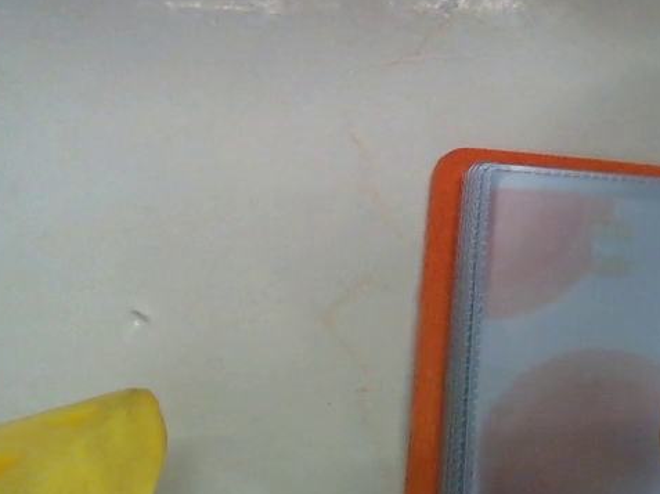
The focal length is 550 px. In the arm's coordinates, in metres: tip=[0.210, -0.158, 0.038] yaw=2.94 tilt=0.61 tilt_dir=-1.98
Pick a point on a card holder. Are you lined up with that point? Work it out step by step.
Card holder: at (583, 353)
Going straight down, the gripper lands at: (396, 391)
Error right in the picture ≈ 0.042 m
Error up in the picture ≈ 0.006 m
Picture right, in the arm's axes = (cos(yaw), sin(yaw)) = (cos(2.94), sin(2.94)) = (-0.980, 0.200)
Picture up, in the arm's axes = (-sin(yaw), cos(yaw)) = (-0.200, -0.980)
Move = error right * picture right + error up * picture up = 0.042 * (-0.980, 0.200) + 0.006 * (-0.200, -0.980) = (-0.042, 0.003) m
New position = tip + move = (0.210, -0.158) + (-0.042, 0.003) = (0.168, -0.155) m
Distance to move = sqrt((-0.042)^2 + 0.003^2) = 0.042 m
Lined up (within 0.02 m)? 0.042 >= 0.02, so no
